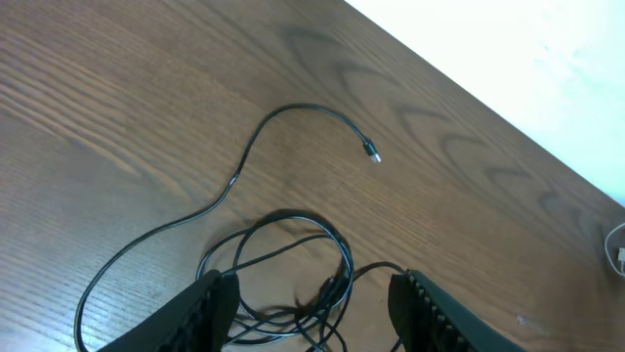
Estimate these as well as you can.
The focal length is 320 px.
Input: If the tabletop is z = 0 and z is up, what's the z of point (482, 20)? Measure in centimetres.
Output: 11.2
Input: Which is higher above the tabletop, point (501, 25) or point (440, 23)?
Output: point (501, 25)
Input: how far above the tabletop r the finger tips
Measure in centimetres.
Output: 30.4
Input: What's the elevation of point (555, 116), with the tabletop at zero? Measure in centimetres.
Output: 6.9
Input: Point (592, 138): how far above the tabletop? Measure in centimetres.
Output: 8.0
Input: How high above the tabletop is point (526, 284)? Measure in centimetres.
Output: 0.0
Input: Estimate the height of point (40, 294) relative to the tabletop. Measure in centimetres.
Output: 0.0
